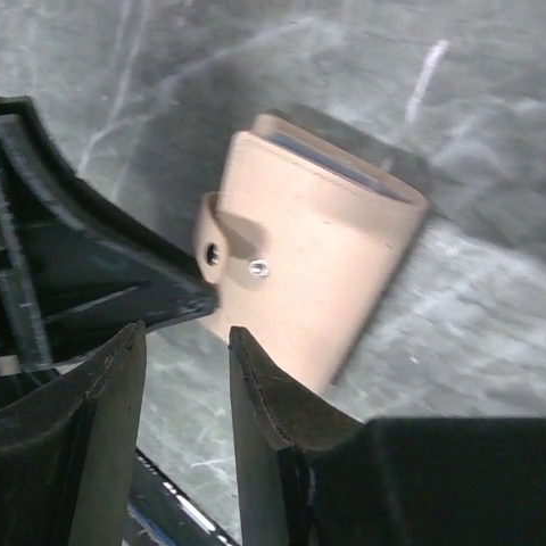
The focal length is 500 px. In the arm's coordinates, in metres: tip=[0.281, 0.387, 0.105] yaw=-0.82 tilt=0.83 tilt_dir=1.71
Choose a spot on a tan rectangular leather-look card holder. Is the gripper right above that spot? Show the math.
Tan rectangular leather-look card holder: at (311, 218)
Spot straight below the gripper: (309, 261)
Offset right in the image: about -0.001 m
Offset up in the image: about 0.018 m
Image right, in the arm's axes = (cos(yaw), sin(yaw)) = (cos(-0.82), sin(-0.82)) = (0.682, -0.731)
Image up, in the arm's axes = (-sin(yaw), cos(yaw)) = (0.731, 0.682)
Move = offset right * image right + offset up * image up = -0.001 * (0.682, -0.731) + 0.018 * (0.731, 0.682) = (0.012, 0.013) m
Goal = tip + move = (0.281, 0.387) + (0.012, 0.013) = (0.293, 0.400) m
Distance to move = sqrt(0.012^2 + 0.013^2) = 0.018 m
Lined up (within 0.02 m)? 0.018 < 0.02, so yes
